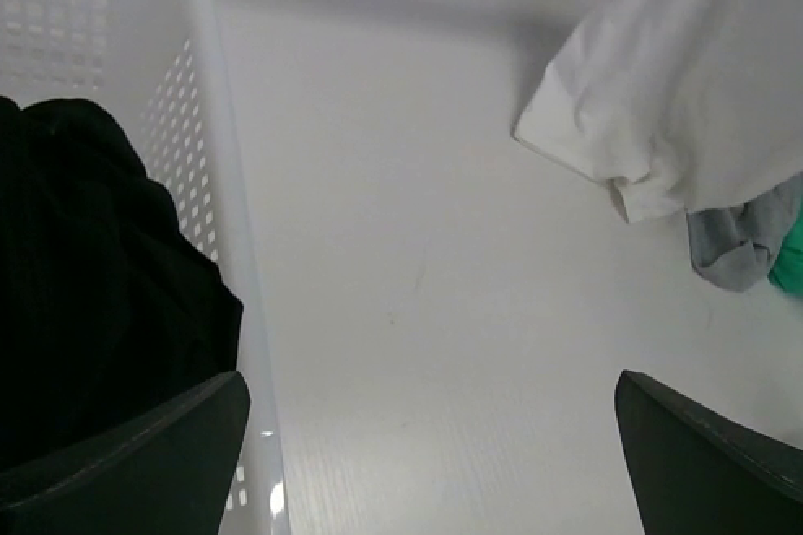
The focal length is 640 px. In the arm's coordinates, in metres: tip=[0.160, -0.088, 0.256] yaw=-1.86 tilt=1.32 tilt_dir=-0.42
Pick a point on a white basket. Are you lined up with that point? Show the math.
White basket: at (47, 7)
Where the gripper would land if it went straight down: (276, 471)
Error right in the image: about -0.139 m
Error up in the image: about 0.241 m
Image right, in the arm's axes = (cos(yaw), sin(yaw)) = (cos(-1.86), sin(-1.86)) = (-0.285, -0.958)
Image up, in the arm's axes = (-sin(yaw), cos(yaw)) = (0.958, -0.285)
Move = error right * image right + error up * image up = -0.139 * (-0.285, -0.958) + 0.241 * (0.958, -0.285) = (0.270, 0.064) m
New position = tip + move = (0.160, -0.088) + (0.270, 0.064) = (0.430, -0.024) m
Distance to move = sqrt(0.270^2 + 0.064^2) = 0.277 m
Lined up (within 0.02 m)? 0.277 >= 0.02, so no
